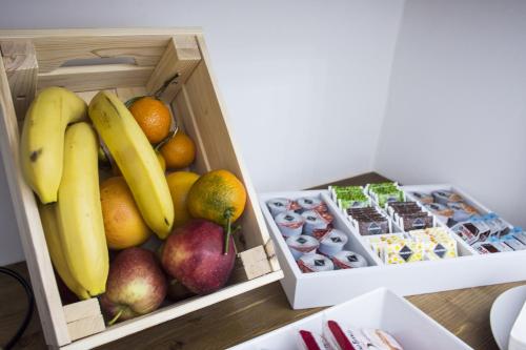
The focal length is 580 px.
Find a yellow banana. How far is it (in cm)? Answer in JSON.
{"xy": [82, 211], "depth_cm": 53.0}
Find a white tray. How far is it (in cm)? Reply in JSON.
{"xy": [367, 317], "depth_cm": 60.3}
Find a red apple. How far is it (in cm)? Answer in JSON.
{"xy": [133, 285], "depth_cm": 55.2}
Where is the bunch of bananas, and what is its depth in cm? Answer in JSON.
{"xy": [78, 180], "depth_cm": 54.2}
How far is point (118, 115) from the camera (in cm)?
57.7
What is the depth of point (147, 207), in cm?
57.7
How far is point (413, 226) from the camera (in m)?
0.818
